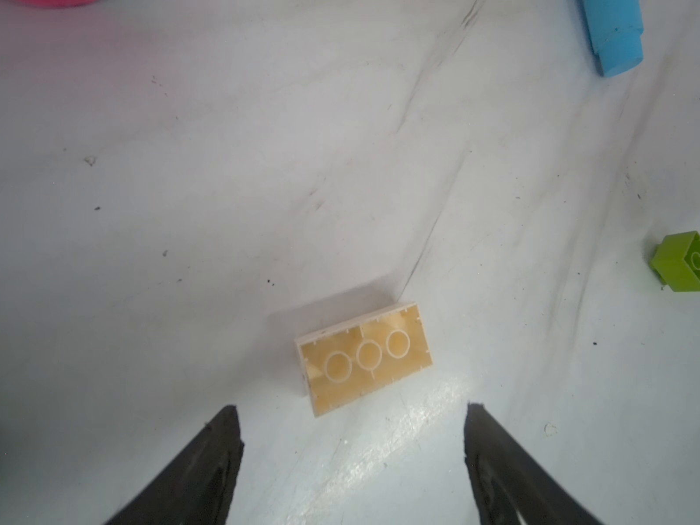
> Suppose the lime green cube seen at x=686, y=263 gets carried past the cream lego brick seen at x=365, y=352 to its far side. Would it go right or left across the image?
Left
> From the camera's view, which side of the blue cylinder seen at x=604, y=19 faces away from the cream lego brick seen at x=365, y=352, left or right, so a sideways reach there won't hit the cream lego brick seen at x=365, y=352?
Right
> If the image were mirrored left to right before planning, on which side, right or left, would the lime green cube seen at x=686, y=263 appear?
Left
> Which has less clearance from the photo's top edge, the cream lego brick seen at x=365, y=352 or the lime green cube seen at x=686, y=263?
The lime green cube
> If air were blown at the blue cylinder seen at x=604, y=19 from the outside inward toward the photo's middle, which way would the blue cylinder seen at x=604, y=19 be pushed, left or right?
Left
